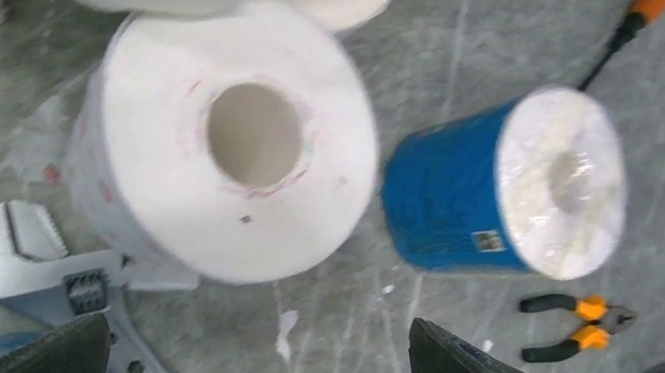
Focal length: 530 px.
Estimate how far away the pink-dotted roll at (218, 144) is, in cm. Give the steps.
Actual span ≈ 9.4 cm
Edge pixels: (200, 20), (239, 282)
Apparent span = √((239 − 200)² + (282 − 20)²) = 265 px
Depth = focal length × actual span ÷ apparent span = 530 × 9.4 ÷ 265 = 18.8 cm
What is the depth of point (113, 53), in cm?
17.3
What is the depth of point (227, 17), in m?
0.19
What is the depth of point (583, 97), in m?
0.30
